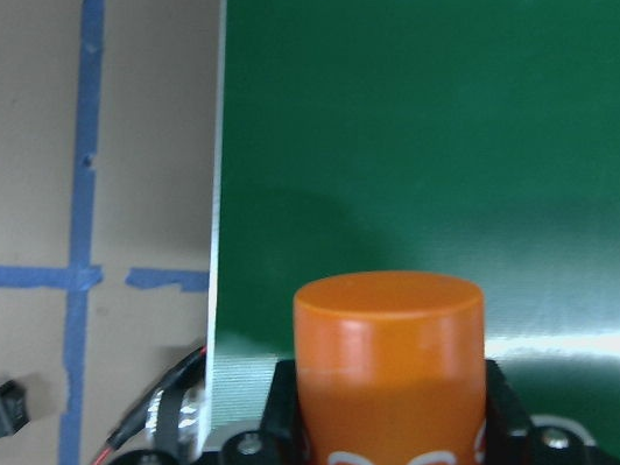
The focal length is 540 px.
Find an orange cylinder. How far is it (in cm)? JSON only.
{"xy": [389, 343], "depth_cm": 11.2}
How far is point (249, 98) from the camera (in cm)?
18.2
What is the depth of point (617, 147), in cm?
19.0
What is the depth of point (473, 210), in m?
0.187
